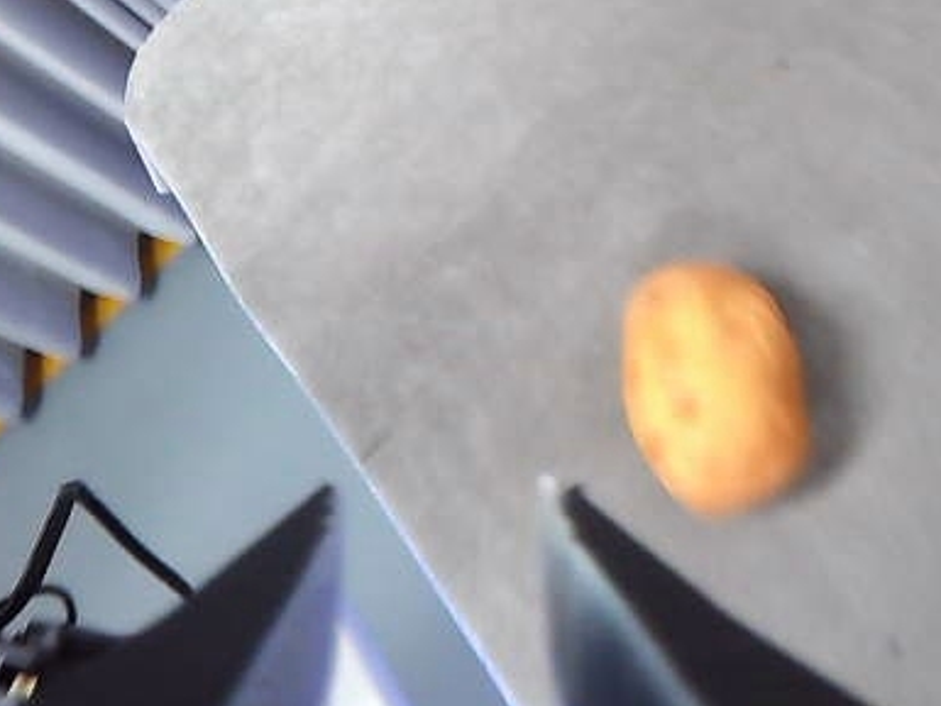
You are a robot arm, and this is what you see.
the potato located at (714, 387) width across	0.064 m
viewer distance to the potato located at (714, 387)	0.370 m
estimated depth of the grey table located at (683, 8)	0.497 m
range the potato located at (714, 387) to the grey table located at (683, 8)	0.205 m
